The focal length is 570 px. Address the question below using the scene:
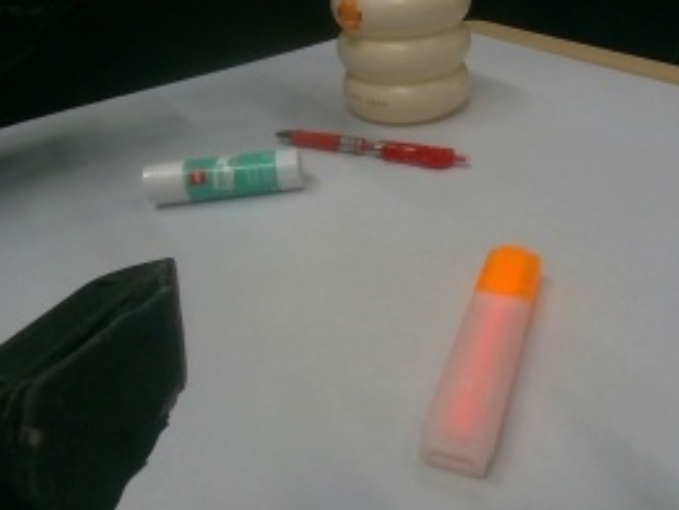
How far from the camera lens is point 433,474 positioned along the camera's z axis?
0.634 ft

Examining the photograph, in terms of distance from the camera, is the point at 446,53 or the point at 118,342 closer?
the point at 118,342

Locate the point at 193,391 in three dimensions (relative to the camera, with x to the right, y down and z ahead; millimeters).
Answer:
(-59, 56, 241)

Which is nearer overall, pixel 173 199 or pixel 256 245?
pixel 256 245

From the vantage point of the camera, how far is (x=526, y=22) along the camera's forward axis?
1.56m

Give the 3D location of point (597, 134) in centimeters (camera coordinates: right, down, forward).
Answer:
(18.2, -8.5, 38.0)

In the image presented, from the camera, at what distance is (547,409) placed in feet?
0.68

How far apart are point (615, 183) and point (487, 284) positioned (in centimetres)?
14.2

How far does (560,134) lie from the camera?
38.7 cm

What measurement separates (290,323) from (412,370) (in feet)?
0.21

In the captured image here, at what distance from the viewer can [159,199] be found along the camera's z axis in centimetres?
36.4

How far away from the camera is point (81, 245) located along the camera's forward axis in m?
0.35

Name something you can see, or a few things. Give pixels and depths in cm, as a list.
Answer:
- orange highlighter (482,357): 21.2 cm

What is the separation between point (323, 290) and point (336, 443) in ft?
0.30

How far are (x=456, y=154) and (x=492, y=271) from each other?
14.1cm

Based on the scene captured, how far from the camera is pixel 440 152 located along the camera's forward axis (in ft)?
1.20

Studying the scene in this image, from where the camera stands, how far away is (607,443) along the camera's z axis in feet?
0.63

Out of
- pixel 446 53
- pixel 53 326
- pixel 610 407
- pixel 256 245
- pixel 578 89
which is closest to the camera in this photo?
pixel 53 326
